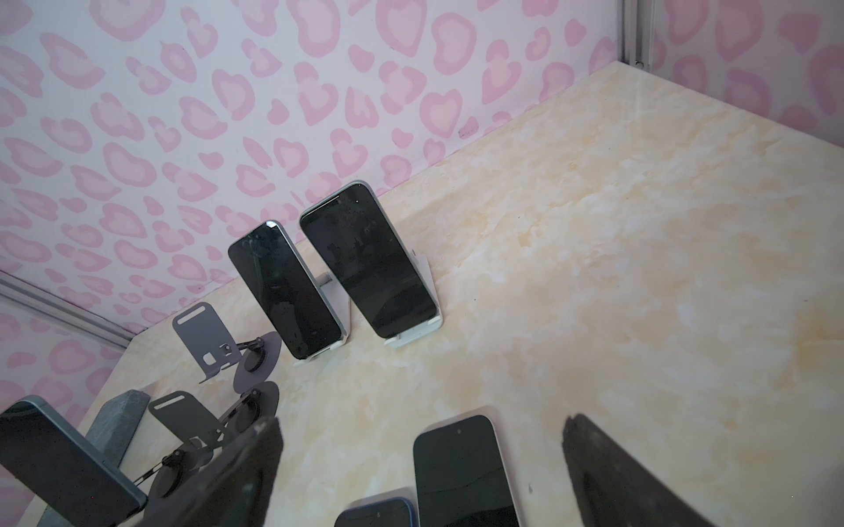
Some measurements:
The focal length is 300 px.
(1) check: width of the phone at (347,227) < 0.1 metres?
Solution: yes
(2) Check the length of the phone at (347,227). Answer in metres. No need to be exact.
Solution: about 0.14 metres
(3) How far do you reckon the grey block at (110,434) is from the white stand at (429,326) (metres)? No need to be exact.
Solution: about 0.51 metres
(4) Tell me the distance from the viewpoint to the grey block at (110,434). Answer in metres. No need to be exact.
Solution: about 0.43 metres
